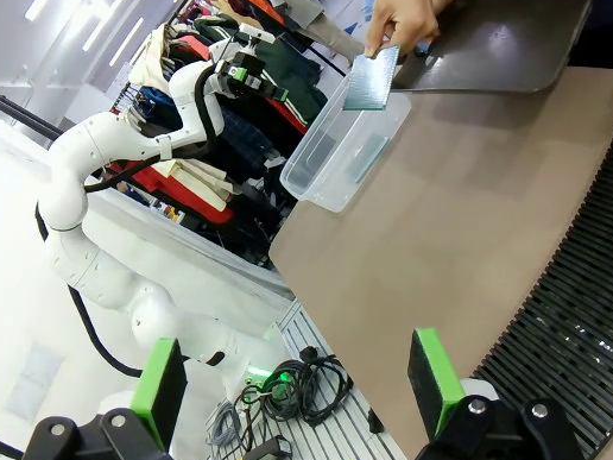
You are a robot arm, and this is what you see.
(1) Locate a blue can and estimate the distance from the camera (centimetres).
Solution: Blue can not visible
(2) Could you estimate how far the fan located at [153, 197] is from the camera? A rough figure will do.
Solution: Not found
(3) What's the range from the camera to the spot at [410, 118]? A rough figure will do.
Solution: 87 centimetres
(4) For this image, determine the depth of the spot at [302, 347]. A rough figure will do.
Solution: 102 centimetres
